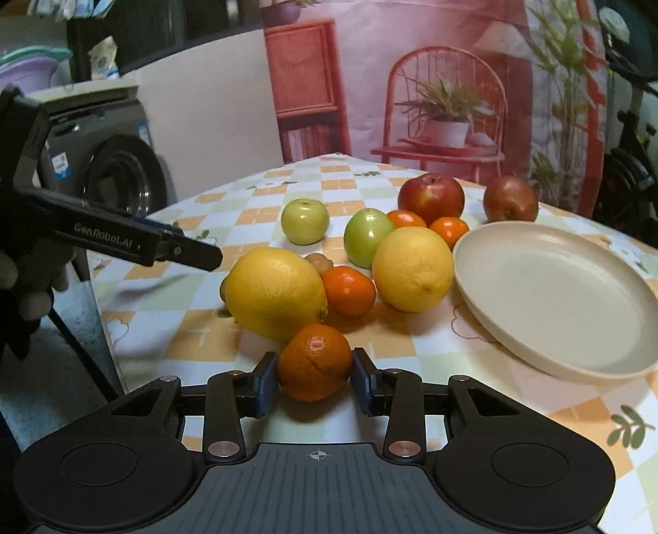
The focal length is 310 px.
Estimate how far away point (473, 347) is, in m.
0.169
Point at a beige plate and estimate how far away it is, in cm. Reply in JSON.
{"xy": [558, 299], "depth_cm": 18.5}
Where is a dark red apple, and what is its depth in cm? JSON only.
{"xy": [510, 199], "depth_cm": 25.8}
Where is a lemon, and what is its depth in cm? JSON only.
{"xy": [412, 264], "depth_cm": 17.5}
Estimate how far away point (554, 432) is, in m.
0.051
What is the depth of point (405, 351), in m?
0.175
